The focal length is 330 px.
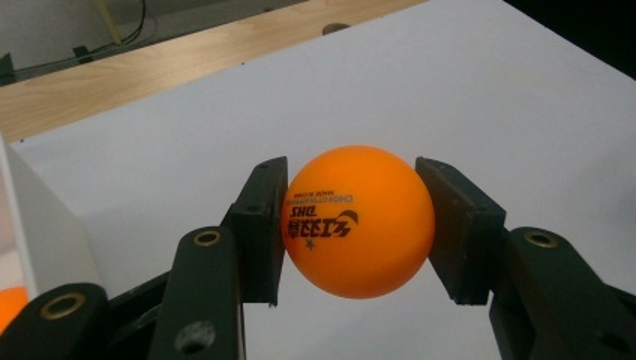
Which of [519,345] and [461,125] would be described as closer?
[519,345]

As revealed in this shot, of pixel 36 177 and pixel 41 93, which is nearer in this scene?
pixel 36 177

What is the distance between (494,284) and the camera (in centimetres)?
7.6

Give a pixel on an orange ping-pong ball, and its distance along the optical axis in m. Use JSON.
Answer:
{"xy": [359, 222], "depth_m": 0.078}

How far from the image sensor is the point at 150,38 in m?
1.417

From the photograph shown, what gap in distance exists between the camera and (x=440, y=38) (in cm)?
40.5

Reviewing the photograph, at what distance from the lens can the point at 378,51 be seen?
0.377 meters

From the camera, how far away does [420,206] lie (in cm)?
8.4

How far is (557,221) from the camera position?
0.896 ft

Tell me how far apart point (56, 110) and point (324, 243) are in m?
0.354

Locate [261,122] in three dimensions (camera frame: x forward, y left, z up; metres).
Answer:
(0.301, 0.052, 0.053)

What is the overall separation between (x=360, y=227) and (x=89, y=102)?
1.153 feet

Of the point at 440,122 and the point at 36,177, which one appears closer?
the point at 36,177

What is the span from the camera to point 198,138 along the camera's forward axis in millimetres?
284

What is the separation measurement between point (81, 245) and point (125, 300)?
0.602 feet

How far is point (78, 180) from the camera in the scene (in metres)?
0.253

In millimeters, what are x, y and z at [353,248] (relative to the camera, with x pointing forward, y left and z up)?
(78, -8, -16)

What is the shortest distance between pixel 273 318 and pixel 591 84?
44.0cm
